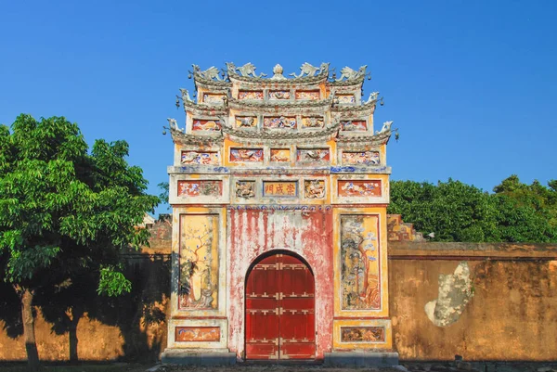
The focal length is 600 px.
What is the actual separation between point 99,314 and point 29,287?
244 centimetres

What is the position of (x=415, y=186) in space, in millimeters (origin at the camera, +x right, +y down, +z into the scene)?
(7791, 0, 33969)

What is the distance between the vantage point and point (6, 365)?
592 inches

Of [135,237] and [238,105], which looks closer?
[135,237]

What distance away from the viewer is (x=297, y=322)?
48.9ft

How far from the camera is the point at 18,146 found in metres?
13.0

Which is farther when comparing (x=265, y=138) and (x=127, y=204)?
(x=265, y=138)

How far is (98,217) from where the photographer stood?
1253cm

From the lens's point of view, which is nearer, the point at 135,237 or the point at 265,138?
the point at 135,237

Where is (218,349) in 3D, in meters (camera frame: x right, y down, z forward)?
(-1.45, 3.96, 14.45)

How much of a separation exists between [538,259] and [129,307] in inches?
431

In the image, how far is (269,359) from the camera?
48.1 ft

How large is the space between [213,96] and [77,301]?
6734 millimetres

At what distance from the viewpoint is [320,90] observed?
55.4 feet

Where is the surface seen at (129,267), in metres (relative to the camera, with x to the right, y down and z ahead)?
(-3.99, 2.19, 15.98)

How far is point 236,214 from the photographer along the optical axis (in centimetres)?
1512

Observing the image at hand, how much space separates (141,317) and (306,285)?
4436 millimetres

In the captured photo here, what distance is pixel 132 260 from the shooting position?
16000 millimetres

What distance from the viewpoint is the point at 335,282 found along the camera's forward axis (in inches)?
583

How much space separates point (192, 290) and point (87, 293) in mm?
3010

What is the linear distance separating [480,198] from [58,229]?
24.0m
